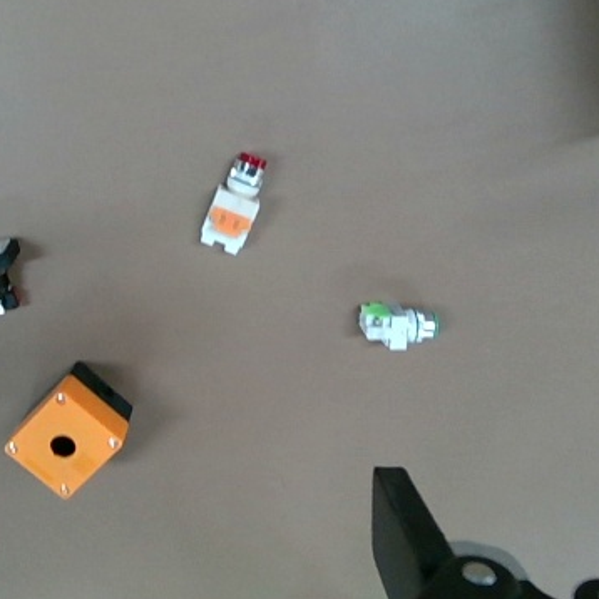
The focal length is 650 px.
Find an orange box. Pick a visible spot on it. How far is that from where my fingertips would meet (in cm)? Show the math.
Where the fingertips would meet: at (185, 484), depth ≈ 16.4 cm
Orange box: at (67, 432), depth ≈ 54.6 cm
Ahead = object depth - fingertip depth = 54.6 - 16.4 = 38.2 cm
Right of the fingertips ≈ -12.3 cm
Down from the fingertips ≈ 10.0 cm
Straight-line distance = √(ahead² + right² + down²) = √(38.2² + (-12.3)² + 10.0²) = 41.4 cm
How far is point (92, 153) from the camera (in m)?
0.55
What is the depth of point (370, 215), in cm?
56.0
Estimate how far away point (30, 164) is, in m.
0.55
